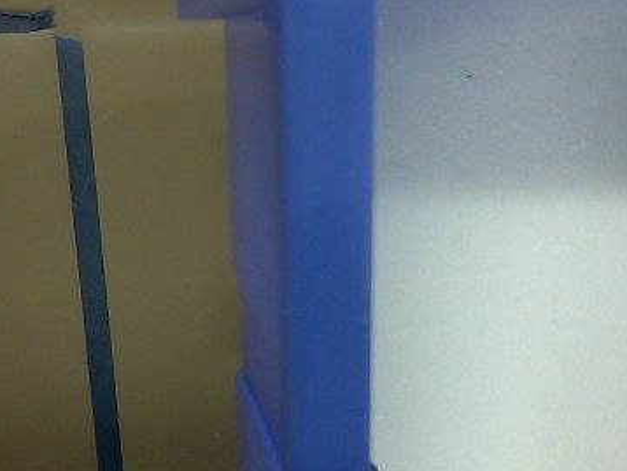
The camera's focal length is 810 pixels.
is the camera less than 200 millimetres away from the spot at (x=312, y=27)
yes
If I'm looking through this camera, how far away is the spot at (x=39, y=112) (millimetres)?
304 millimetres
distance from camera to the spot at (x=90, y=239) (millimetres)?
314 millimetres
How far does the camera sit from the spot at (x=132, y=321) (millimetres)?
321 millimetres
